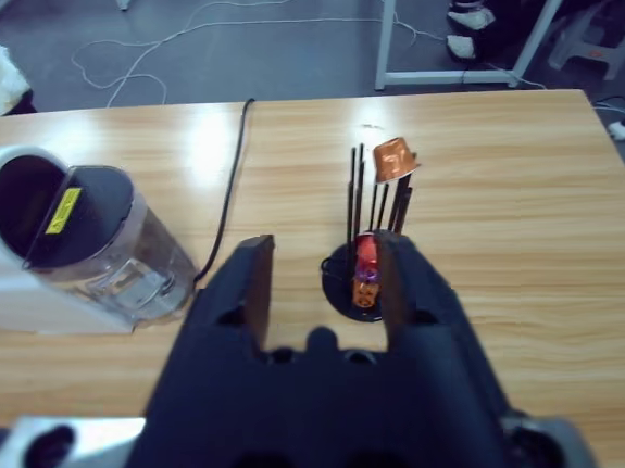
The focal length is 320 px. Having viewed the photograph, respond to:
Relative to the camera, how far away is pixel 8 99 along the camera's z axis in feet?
4.632

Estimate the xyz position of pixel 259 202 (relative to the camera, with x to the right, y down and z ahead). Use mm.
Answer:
(-78, -46, 481)

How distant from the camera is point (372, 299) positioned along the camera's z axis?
343mm

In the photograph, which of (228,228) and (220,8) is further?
(220,8)

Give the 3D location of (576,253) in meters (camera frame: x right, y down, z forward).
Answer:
(0.337, 0.025, 0.400)

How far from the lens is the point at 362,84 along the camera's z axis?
1823 mm

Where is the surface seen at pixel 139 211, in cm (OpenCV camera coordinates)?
(-15.1, -2.0, 28.8)

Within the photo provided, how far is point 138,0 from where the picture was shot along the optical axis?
8.318 ft

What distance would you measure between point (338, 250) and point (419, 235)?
0.112 m

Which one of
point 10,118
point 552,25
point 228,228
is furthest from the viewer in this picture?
point 552,25

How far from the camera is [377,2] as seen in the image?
7.478 ft

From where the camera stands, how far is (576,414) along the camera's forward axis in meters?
0.308

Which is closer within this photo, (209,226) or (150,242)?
(150,242)

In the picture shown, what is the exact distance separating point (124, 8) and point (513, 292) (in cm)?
314.3

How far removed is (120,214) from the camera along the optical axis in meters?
0.270

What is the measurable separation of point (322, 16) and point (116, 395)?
8.163 feet

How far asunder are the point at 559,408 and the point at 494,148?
1.206ft

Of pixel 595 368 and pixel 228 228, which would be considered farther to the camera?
pixel 228 228

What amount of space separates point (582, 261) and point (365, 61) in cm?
185.3

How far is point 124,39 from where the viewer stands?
2245 millimetres

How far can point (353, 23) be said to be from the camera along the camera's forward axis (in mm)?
2151

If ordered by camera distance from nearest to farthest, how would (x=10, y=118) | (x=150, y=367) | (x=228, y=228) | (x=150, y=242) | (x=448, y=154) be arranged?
(x=150, y=242) < (x=150, y=367) < (x=228, y=228) < (x=448, y=154) < (x=10, y=118)

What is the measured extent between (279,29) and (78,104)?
4.235ft
